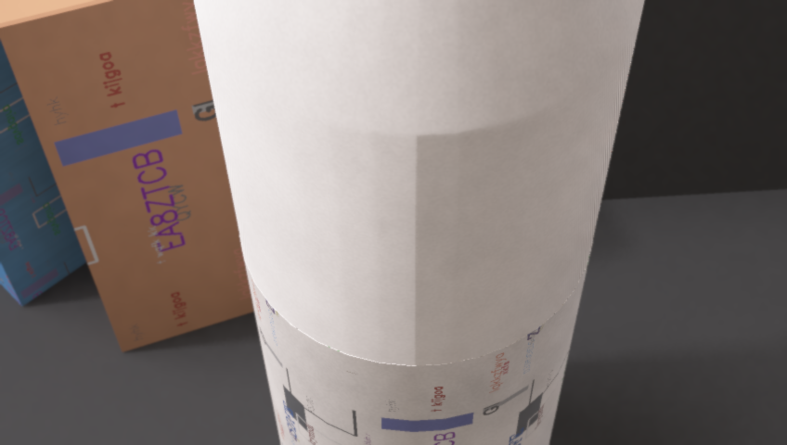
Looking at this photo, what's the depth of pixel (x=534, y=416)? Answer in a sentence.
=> Relative to the camera, pixel (x=534, y=416) sits at a depth of 30.0 cm.
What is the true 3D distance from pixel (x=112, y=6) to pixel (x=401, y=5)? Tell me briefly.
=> Pixel (x=112, y=6) and pixel (x=401, y=5) are 15.3 cm apart.
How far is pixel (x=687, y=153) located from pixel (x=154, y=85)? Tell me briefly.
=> Between pixel (x=687, y=153) and pixel (x=154, y=85), the distance is 22.8 cm.
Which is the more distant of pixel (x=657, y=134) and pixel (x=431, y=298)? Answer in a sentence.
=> Between pixel (x=657, y=134) and pixel (x=431, y=298), the one lying at greater depth is pixel (x=657, y=134).
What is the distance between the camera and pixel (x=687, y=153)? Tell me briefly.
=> By my estimate, pixel (x=687, y=153) is 46.0 cm from the camera.
